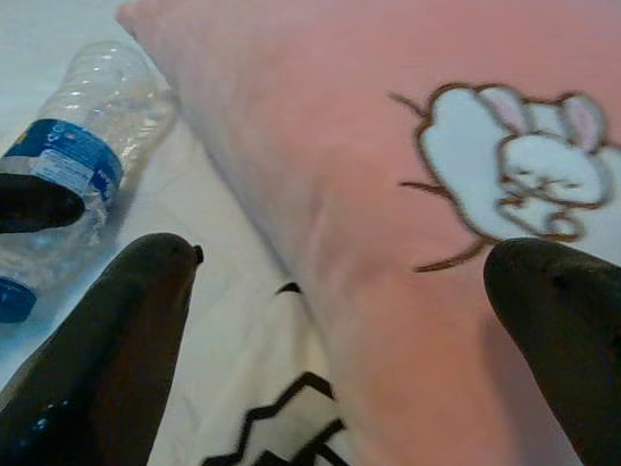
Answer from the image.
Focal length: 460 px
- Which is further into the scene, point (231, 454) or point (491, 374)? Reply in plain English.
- Point (231, 454) is deeper.
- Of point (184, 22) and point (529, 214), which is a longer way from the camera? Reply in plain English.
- Point (184, 22) is further.
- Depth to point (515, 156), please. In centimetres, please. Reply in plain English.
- 15.5 cm.
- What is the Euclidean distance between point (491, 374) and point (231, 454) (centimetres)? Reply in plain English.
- Around 13.9 cm.
